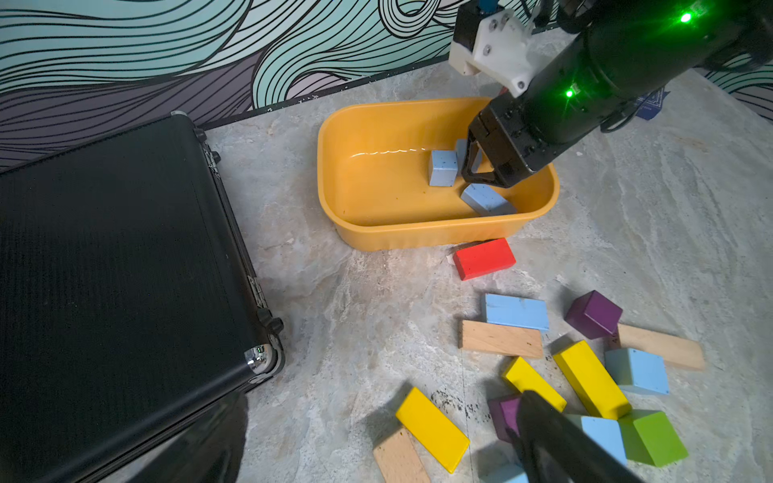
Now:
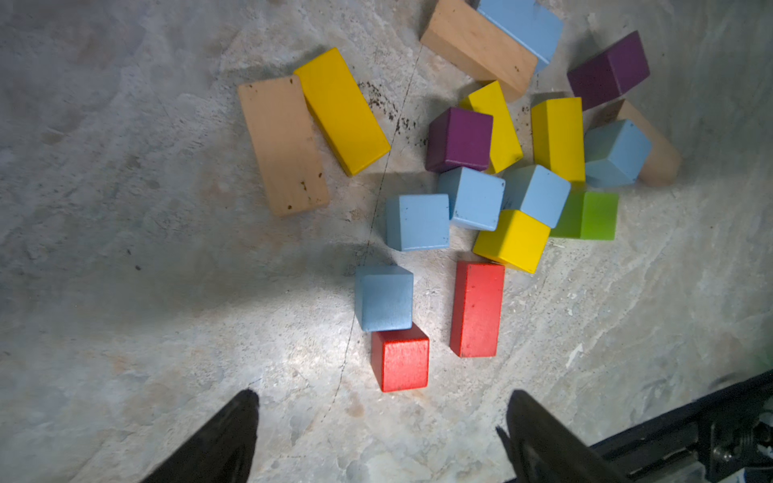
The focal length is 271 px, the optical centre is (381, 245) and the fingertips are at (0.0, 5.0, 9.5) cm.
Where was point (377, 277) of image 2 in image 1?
out of view
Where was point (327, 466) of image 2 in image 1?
out of view
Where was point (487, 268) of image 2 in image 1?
out of view
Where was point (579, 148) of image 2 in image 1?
[606, 376]
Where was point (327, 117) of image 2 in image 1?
[423, 437]
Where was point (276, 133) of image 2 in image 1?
[401, 475]
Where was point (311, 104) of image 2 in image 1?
[412, 432]
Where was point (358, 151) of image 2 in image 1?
[450, 454]
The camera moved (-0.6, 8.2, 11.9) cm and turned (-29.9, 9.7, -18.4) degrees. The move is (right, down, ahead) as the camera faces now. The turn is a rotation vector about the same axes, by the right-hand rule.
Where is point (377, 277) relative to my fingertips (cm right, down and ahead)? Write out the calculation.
Match in image 1: out of view, so can't triangulate
Depth by eye ≈ 14.8 cm
Right of the camera = (x − centre x) × depth ÷ focal length = (377 − 381) × 14.8 ÷ 271 = -0.2 cm
Down from the camera = (y − centre y) × depth ÷ focal length = (277 − 245) × 14.8 ÷ 271 = 1.7 cm
Offset = (right, down, depth) − fingertips = (-0.2, 1.7, 14.8) − (0.0, 5.0, 9.5) = (-0.2, -3.3, 5.3) cm
Between the fingers? no
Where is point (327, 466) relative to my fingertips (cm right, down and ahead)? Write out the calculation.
Match in image 1: out of view, so can't triangulate
Depth by eye ≈ 18.3 cm
Right of the camera ≈ -3.7 cm
Down from the camera ≈ 14.0 cm
Offset = (right, down, depth) − fingertips = (-3.7, 14.0, 18.3) − (0.0, 5.0, 9.5) = (-3.7, 9.0, 8.8) cm
Between the fingers? no
